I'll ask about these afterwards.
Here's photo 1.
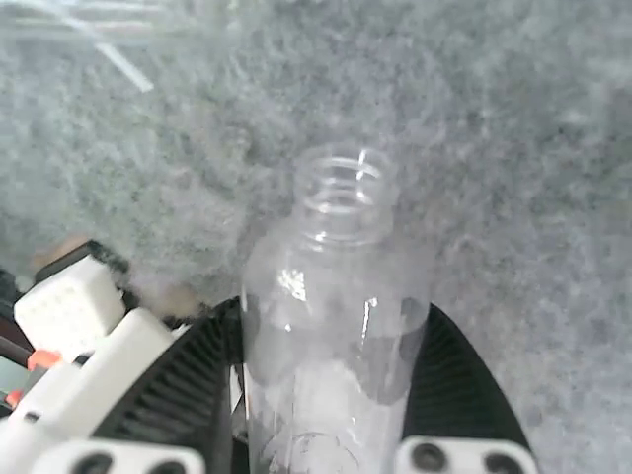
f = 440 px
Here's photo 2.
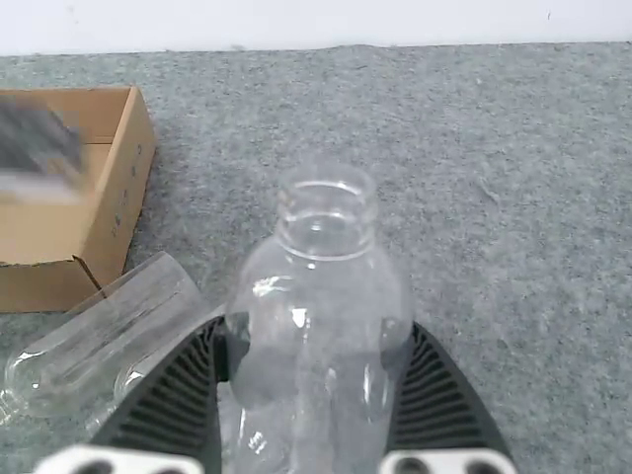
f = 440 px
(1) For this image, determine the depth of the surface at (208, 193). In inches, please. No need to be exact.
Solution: 14 inches.
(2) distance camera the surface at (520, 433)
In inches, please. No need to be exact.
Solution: 9 inches.
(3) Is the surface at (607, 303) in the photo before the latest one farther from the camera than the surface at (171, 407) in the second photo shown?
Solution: Yes.
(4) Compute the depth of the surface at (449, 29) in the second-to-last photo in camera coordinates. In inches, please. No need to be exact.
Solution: 4 inches.
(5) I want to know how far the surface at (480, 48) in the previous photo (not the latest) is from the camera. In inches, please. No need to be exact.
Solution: 4 inches.
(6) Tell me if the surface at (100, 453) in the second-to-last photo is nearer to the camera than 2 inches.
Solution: No.
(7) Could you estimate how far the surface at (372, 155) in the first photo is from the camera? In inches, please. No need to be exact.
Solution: 5 inches.
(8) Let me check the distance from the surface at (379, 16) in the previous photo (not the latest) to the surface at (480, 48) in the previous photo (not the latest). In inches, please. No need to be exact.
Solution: 1 inch.
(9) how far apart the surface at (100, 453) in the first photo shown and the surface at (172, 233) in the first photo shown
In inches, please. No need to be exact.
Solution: 4 inches.
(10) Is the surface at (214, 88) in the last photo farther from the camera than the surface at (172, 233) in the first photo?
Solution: Yes.
